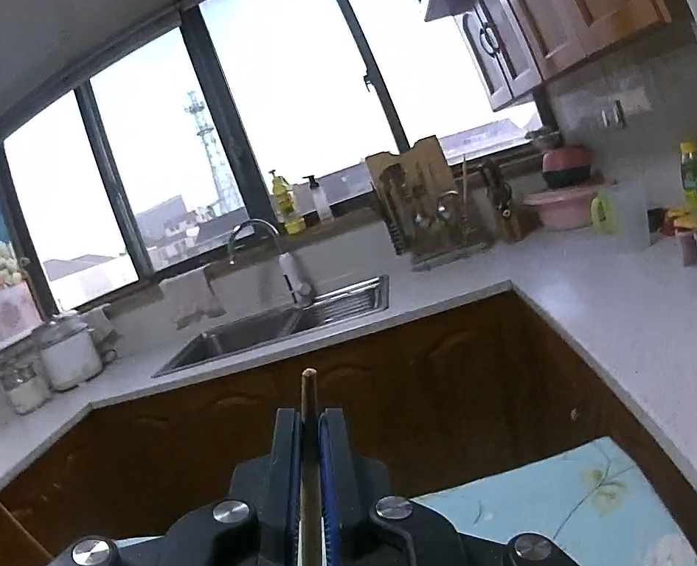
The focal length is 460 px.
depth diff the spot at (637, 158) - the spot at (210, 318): -0.6m.
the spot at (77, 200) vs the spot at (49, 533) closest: The spot at (49, 533).
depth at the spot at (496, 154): 1.6m.
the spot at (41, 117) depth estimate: 1.7m.
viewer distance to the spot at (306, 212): 1.7m.
